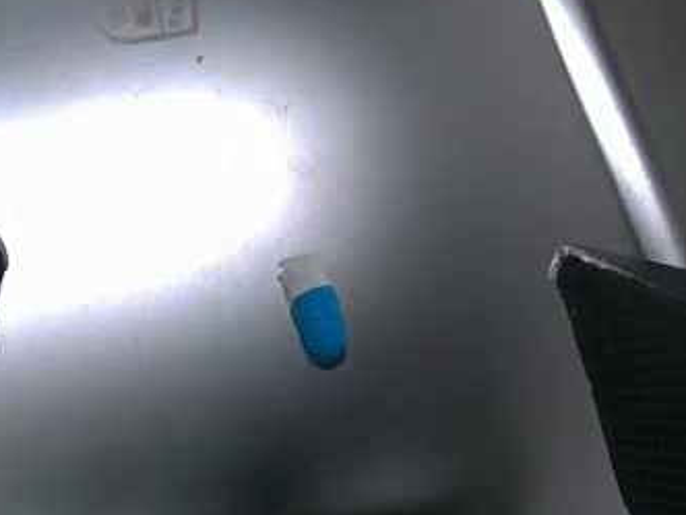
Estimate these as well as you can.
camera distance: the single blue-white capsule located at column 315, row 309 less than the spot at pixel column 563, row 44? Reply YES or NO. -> YES
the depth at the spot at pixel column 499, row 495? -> About 142 mm.
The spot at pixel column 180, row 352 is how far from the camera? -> Looks like 144 mm.
